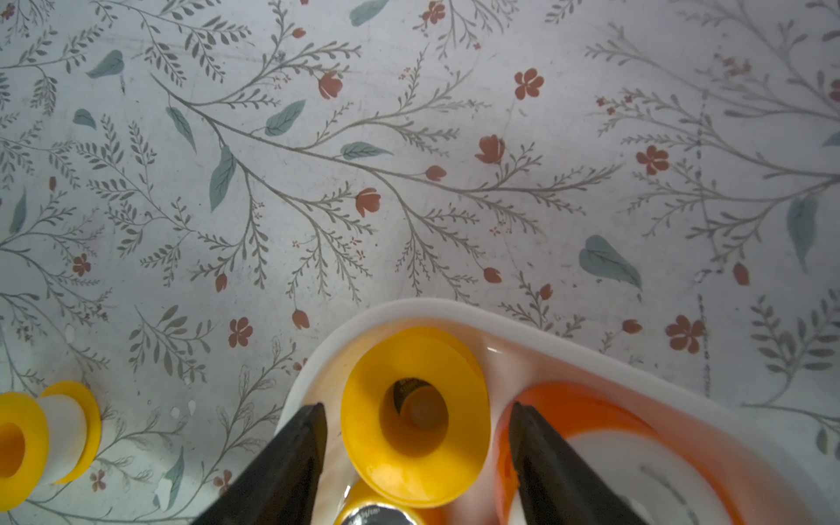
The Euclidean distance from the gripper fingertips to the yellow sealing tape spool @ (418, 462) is 2.8 cm.
